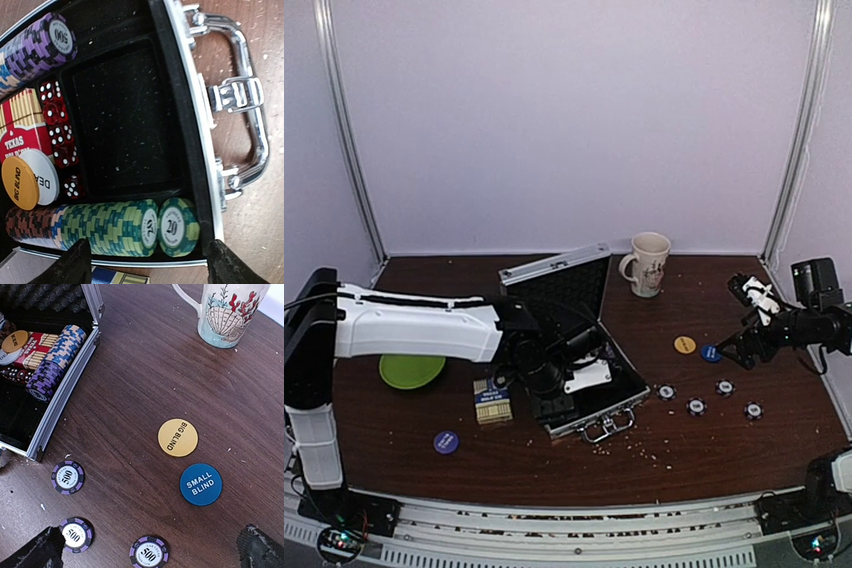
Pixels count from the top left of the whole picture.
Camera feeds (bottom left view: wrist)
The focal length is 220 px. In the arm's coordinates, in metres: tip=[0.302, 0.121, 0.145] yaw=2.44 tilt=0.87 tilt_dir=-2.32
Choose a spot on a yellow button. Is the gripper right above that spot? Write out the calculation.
Yellow button: pixel (177, 437)
Where the gripper would land: (145, 531)
Offset right in the image ~ 0.039 m
Offset up in the image ~ 0.107 m
Image right, in the arm's axes = (cos(yaw), sin(yaw)) = (cos(2.44), sin(2.44)) = (-0.764, 0.645)
Image up, in the arm's axes = (-sin(yaw), cos(yaw)) = (-0.645, -0.764)
Move = offset right * image right + offset up * image up = 0.039 * (-0.764, 0.645) + 0.107 * (-0.645, -0.764) = (-0.099, -0.057) m
Target = tip + move = (0.302, 0.121) + (-0.099, -0.057) = (0.203, 0.064) m
Length of the move = sqrt((-0.099)**2 + (-0.057)**2) = 0.114 m
Lined up (within 0.02 m)? 0.114 >= 0.02, so no
